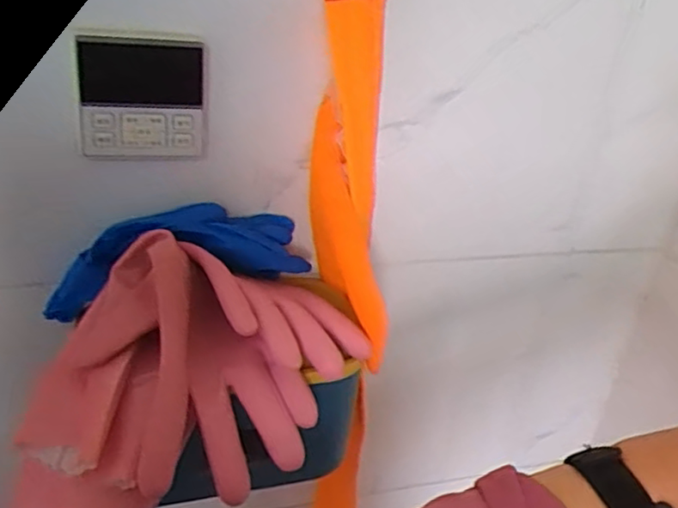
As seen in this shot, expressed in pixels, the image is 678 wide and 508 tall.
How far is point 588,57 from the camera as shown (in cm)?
54.8

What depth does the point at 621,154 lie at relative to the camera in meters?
0.609

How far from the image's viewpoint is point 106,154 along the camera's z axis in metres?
0.472

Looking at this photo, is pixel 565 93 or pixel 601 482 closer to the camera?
pixel 601 482

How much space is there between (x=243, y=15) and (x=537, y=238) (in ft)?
1.230

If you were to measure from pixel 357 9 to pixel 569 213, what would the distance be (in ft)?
0.977

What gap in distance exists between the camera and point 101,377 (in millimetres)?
417

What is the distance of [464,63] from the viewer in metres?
0.507

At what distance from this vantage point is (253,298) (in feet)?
1.494

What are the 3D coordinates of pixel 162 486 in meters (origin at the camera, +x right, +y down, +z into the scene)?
(-0.104, 0.138, 0.388)

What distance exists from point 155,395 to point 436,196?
1.020ft

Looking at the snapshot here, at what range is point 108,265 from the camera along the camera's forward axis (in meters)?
0.469

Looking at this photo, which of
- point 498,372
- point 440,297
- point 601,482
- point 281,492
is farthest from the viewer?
point 498,372

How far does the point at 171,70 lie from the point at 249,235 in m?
0.131

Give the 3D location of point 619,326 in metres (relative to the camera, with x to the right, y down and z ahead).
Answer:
(0.286, 0.074, 0.670)

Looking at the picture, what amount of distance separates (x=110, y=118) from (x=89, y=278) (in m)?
0.115

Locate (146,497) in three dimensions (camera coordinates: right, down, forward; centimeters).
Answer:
(-11.4, 14.4, 38.9)

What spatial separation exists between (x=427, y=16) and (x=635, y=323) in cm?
39.2

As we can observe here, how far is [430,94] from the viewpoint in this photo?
1.703 feet

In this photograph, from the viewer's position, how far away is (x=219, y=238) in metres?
0.485

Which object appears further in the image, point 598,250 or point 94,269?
point 598,250

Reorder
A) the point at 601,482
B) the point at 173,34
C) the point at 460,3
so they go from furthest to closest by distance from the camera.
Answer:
the point at 460,3, the point at 173,34, the point at 601,482

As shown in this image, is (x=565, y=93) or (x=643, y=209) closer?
(x=565, y=93)
